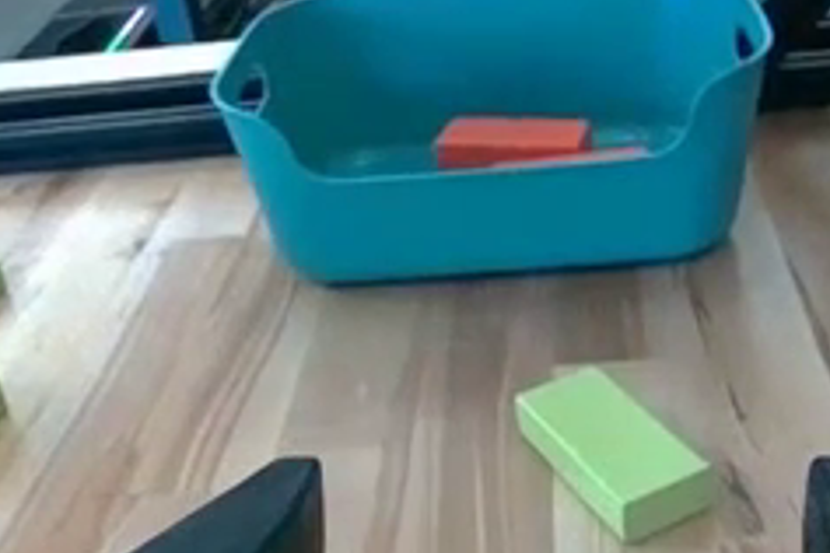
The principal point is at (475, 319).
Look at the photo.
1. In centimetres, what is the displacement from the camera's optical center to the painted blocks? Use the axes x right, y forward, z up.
(4.2, 31.9, -3.7)
